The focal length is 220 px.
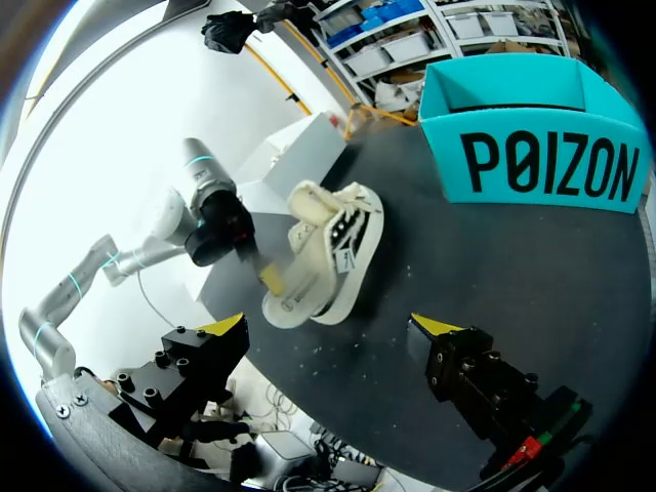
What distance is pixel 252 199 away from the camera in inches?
25.45

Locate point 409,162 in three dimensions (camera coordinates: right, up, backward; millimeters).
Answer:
(174, 174, -423)

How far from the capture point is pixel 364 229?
34.7 centimetres

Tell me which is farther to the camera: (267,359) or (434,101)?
(267,359)

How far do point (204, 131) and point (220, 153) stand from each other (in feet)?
0.80

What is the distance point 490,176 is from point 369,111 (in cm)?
235.7

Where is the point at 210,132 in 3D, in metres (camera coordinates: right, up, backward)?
(-0.954, 0.892, -1.398)

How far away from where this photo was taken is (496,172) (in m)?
0.21

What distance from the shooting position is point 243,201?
2.382 feet

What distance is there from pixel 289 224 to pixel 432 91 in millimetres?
464

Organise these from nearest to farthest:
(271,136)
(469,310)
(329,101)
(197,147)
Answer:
(469,310)
(197,147)
(271,136)
(329,101)

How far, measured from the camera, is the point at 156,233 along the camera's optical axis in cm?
30.4

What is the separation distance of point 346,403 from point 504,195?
36.8cm

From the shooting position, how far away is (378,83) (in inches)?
75.88

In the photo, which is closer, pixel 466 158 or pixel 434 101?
pixel 466 158

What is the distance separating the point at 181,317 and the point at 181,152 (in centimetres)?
155.0

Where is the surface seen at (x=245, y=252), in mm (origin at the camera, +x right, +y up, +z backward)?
(-122, -14, -303)

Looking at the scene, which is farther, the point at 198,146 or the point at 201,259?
the point at 198,146

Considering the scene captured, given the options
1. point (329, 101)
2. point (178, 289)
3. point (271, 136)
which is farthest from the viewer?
point (329, 101)

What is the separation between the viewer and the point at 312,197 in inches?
12.98

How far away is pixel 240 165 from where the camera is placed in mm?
1644

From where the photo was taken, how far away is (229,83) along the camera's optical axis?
1.37m

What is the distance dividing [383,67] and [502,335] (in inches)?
91.13
